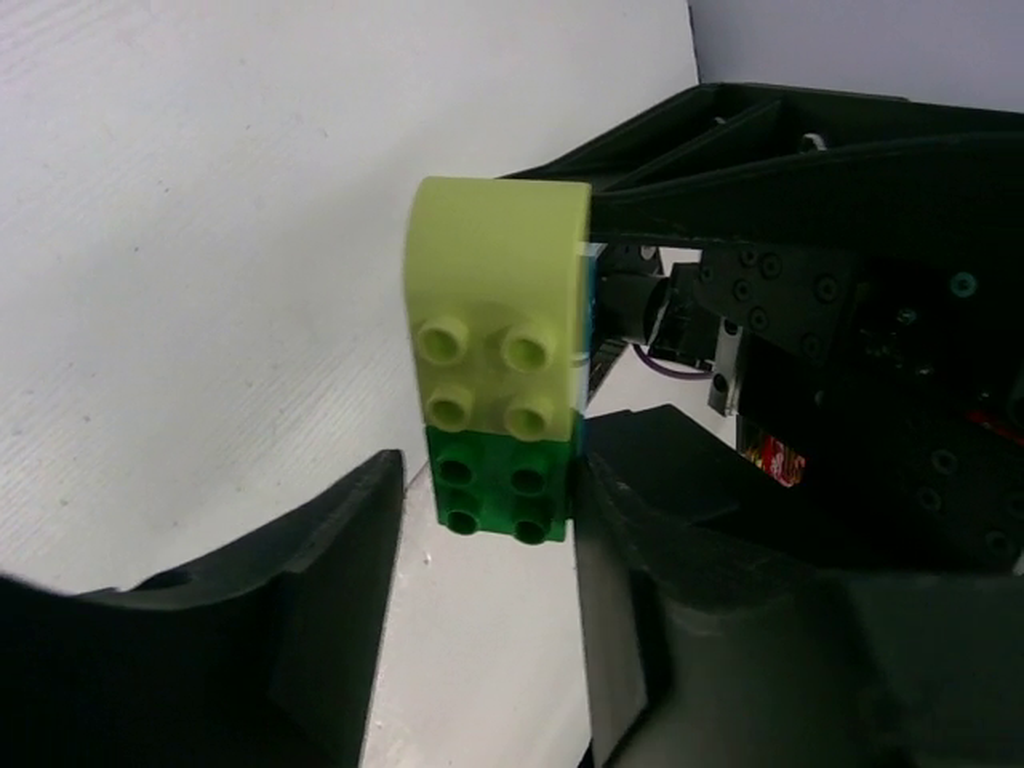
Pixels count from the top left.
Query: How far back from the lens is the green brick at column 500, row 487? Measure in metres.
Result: roughly 0.137 m
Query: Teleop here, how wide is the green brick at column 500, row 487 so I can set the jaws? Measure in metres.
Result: roughly 0.029 m
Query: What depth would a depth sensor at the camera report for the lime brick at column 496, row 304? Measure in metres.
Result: roughly 0.111 m
